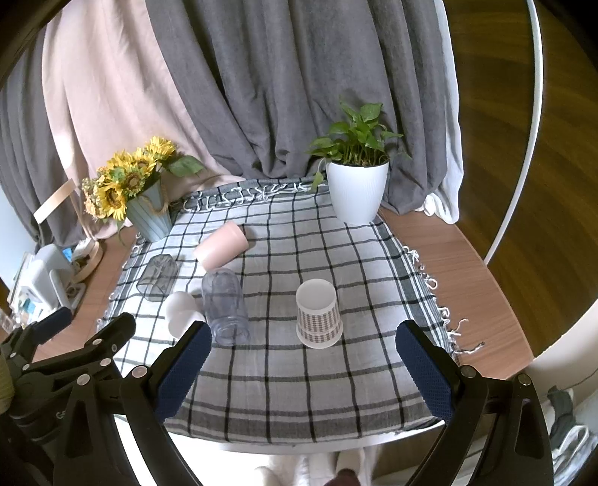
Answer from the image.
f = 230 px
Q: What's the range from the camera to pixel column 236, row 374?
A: 30.1 cm
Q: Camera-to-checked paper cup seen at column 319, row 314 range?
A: 27.8 cm
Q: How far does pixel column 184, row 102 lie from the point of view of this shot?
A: 52.7 cm
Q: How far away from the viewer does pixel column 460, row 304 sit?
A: 34.4 cm
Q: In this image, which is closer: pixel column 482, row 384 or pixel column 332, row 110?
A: pixel column 482, row 384
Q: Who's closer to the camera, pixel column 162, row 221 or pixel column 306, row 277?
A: pixel column 306, row 277
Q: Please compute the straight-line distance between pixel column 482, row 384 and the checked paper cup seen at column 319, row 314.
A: 23.5 cm
